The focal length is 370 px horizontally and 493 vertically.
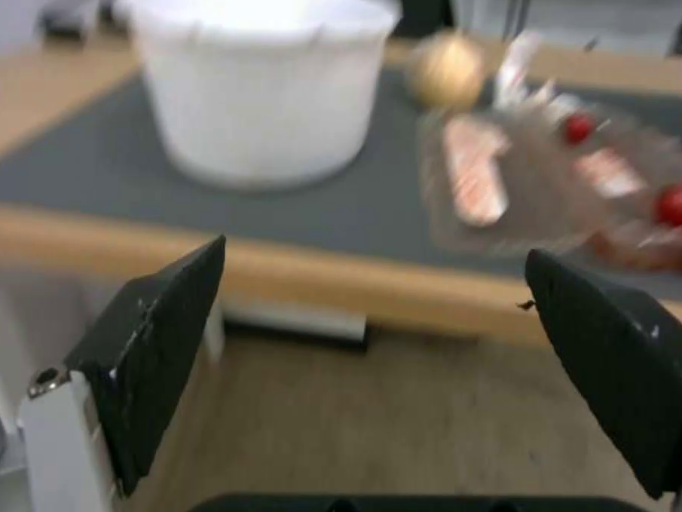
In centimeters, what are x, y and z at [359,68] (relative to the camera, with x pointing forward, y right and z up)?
(27.2, 1.4, 10.5)

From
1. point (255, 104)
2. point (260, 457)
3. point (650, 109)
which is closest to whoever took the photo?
point (255, 104)

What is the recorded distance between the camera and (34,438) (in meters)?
0.062

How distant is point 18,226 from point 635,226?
430 mm

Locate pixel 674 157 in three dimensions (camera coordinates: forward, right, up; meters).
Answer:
(0.286, 0.266, 0.059)

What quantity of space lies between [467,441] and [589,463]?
0.334 meters

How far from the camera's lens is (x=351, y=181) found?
30.8cm

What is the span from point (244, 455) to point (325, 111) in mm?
917

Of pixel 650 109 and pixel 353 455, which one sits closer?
pixel 650 109

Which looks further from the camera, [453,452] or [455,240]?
[453,452]

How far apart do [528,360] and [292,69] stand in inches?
48.98

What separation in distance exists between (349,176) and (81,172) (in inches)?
8.51

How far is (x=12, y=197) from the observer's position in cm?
26.4

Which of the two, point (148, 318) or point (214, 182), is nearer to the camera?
point (148, 318)

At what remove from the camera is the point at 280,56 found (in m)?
0.232

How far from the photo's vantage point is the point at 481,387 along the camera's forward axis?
115.1 centimetres

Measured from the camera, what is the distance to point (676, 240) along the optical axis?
0.227 metres

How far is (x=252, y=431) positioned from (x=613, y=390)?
3.526 ft

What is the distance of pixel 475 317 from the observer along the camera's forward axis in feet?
0.747

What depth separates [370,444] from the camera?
40.42 inches

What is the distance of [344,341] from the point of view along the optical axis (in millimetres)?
1235

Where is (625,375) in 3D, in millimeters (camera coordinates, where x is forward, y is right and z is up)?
(79, 63, -20)

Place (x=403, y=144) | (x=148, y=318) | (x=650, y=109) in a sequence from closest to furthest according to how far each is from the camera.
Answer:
(x=148, y=318) → (x=403, y=144) → (x=650, y=109)
